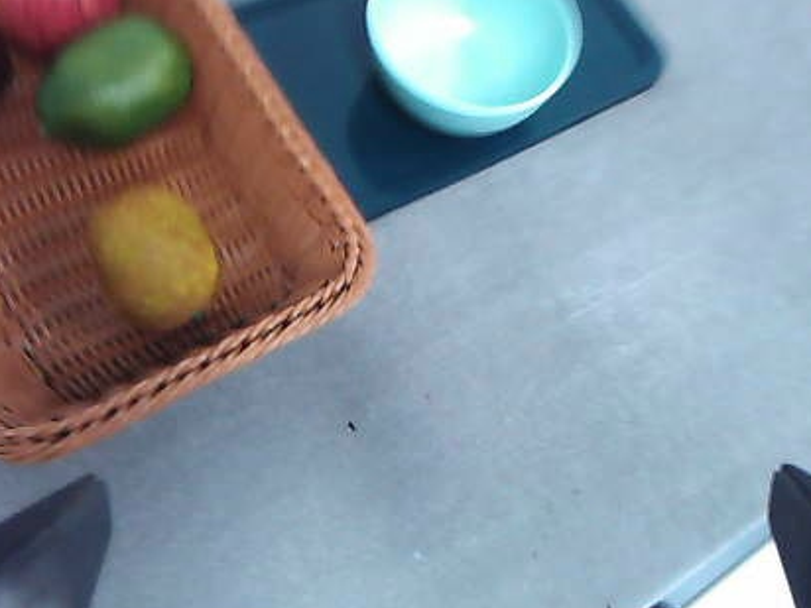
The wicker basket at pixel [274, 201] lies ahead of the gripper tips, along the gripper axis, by 14 in.
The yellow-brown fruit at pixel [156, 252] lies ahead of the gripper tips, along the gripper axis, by 11 in.
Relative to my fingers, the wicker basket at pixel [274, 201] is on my left.
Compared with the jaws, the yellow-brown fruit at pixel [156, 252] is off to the left.
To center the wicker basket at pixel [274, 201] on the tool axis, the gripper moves 4 in to the left and 2 in down.
